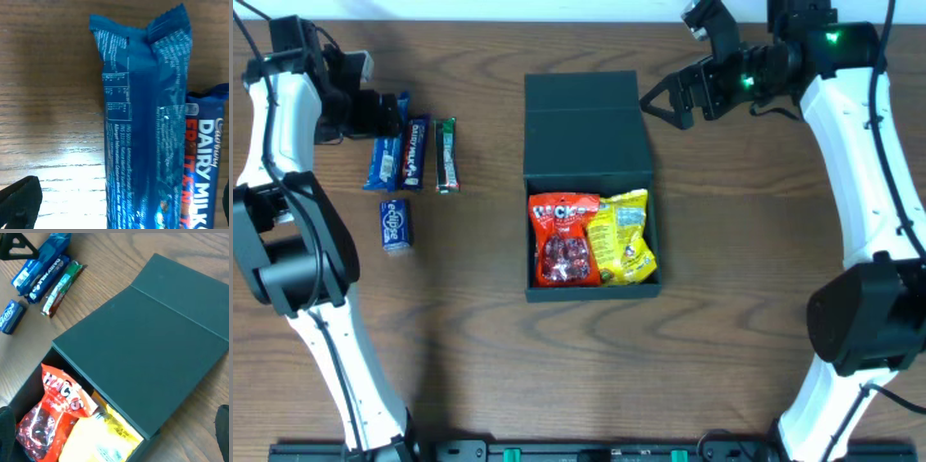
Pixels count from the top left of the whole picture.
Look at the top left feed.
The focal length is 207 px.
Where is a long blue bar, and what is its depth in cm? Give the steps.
Location: (142, 127)
Edges: (104, 123), (184, 115)
Size in pixels = √((184 - 104)² + (123 - 115)²) = 80 px
Physical size ≈ 4.1 cm
Distance from the camera = focal length × physical size / size in pixels = 207 × 4.1 / 80 = 10.6 cm
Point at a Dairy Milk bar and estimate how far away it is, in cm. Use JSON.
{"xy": [202, 171], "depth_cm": 13.1}
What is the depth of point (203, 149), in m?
0.129
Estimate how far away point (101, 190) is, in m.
0.144
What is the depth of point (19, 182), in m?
0.085
